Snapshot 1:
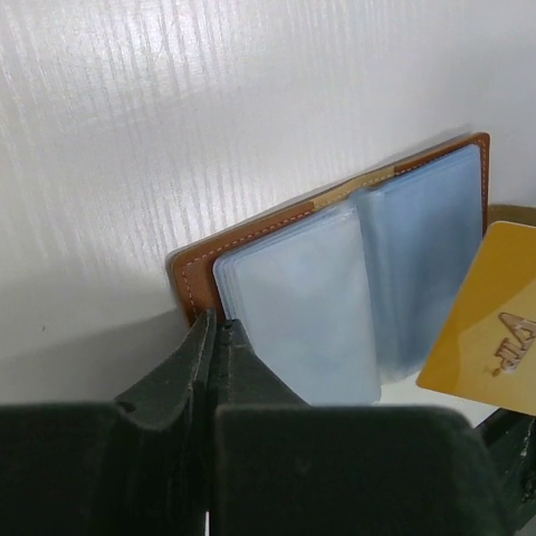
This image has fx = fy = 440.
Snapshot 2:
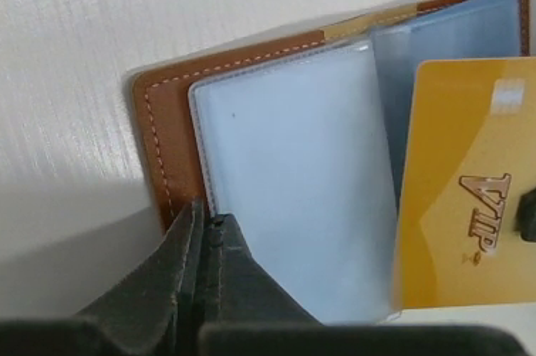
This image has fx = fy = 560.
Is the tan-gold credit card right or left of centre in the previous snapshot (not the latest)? Right.
